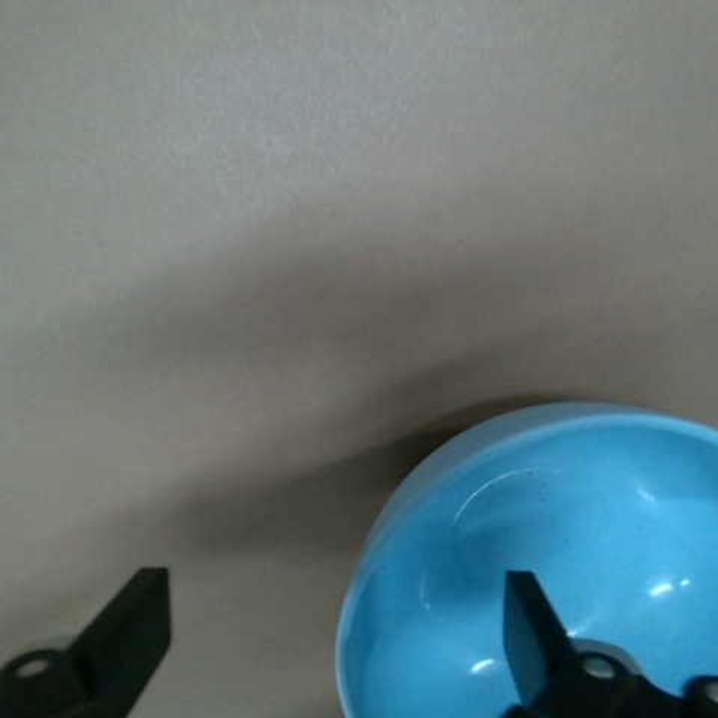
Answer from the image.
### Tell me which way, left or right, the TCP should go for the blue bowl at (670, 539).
right

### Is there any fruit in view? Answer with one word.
No

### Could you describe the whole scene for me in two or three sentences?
A shiny blue bowl sits at the lower right on a plain, greyish-beige surface, with soft shadows stretching away from it. Two black gripper fingers come in from the bottom edge, one over the inside of the bowl and the other outside it to the left. The rest of the surface is bare.

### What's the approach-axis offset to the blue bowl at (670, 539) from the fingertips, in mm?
about 24mm

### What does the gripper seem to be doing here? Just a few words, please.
Gripping or releasing a bowl

